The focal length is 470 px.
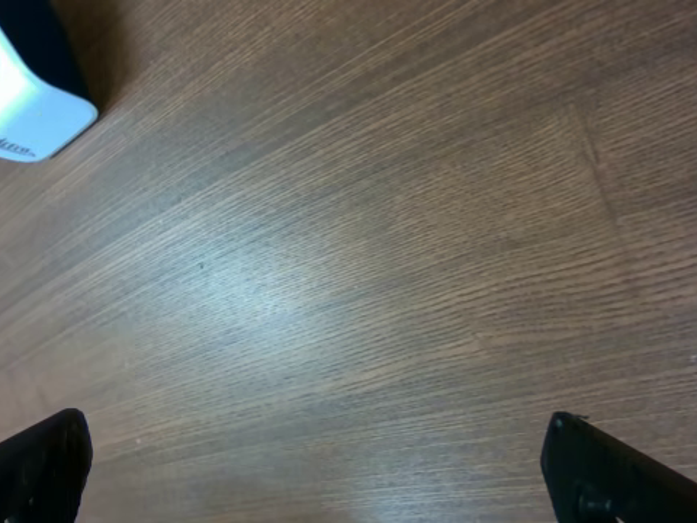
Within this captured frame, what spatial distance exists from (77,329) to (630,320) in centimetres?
37.3

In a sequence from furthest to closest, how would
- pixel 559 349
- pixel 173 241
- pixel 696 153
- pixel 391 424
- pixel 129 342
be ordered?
pixel 129 342 → pixel 173 241 → pixel 391 424 → pixel 559 349 → pixel 696 153

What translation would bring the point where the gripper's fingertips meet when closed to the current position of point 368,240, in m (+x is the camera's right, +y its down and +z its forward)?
(0.017, -0.046, 0.170)

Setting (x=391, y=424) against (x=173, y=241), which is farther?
(x=173, y=241)

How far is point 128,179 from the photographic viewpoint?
32.4cm

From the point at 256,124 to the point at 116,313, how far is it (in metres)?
0.181

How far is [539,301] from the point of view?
236 millimetres

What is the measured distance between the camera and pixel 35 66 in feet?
0.911

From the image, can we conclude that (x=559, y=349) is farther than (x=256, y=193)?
No

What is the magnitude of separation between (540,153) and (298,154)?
0.129m

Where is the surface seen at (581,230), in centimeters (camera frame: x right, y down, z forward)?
(10.8, -1.5, 22.5)

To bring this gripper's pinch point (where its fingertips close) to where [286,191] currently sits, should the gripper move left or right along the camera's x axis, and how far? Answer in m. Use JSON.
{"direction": "left", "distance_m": 0.030}

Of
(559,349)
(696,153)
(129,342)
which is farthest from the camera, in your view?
(129,342)

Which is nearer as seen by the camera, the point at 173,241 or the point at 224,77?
the point at 224,77

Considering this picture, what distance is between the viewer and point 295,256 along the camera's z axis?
28.2 cm

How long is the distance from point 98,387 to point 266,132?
24.6cm

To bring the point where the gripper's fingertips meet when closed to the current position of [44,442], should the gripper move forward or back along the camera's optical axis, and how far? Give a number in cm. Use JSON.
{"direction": "back", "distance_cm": 1.8}

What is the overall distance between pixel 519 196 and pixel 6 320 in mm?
428

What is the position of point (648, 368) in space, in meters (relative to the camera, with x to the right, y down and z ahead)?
(0.136, 0.048, 0.222)

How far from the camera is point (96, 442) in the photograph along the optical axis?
0.369 metres

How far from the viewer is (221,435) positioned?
31.9cm

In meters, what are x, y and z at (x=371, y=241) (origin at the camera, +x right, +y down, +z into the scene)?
(0.012, -0.011, 0.263)

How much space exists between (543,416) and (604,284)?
0.072 m

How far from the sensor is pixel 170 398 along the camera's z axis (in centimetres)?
33.3

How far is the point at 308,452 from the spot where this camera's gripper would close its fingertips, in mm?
218

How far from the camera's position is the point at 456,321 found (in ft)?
0.825

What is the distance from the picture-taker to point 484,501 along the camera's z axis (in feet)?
0.843
